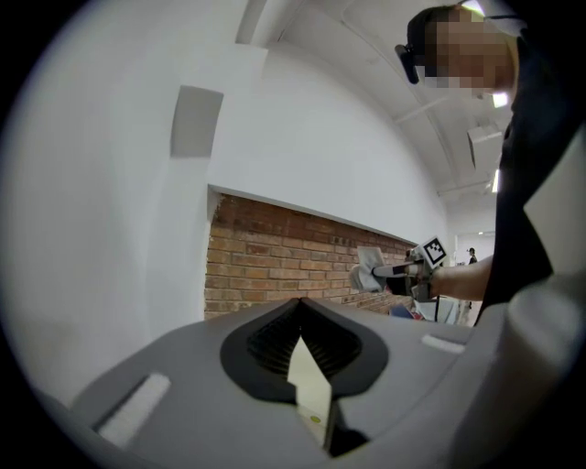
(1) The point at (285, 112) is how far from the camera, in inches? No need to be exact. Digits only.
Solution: 23
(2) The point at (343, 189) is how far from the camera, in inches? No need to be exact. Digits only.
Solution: 29
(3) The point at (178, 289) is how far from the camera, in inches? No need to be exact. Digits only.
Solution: 13
